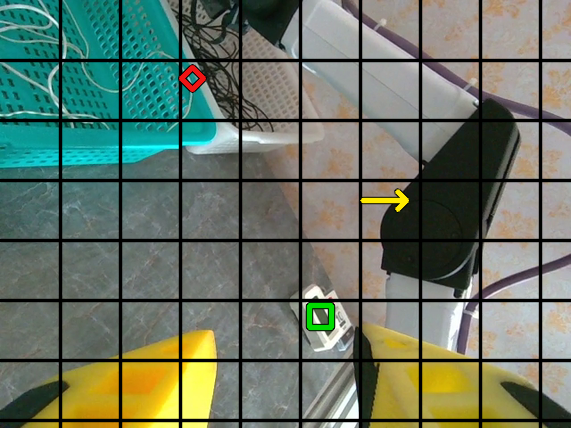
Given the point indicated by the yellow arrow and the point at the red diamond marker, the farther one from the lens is the point at the red diamond marker.
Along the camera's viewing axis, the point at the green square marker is 507 millimeters out.
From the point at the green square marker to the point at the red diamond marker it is 357 millimeters.
